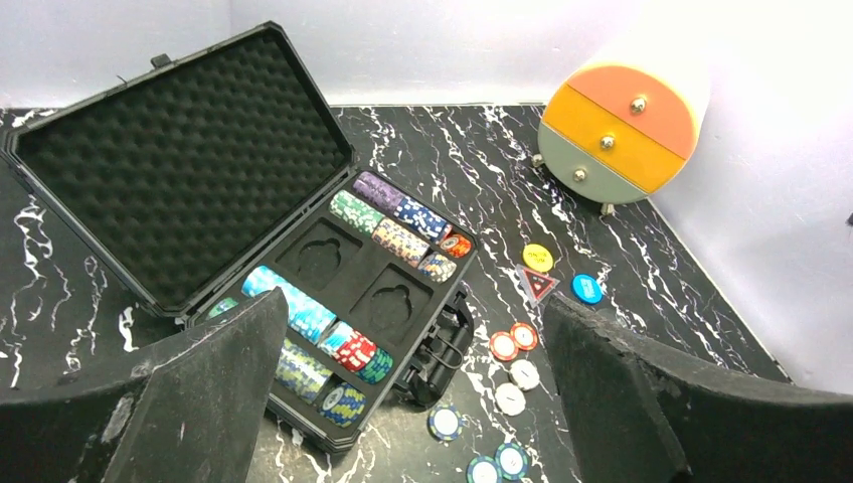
Question: What's the distance between the gripper's fingertips and the lid located at (x=179, y=165)?
Answer: About 419 millimetres

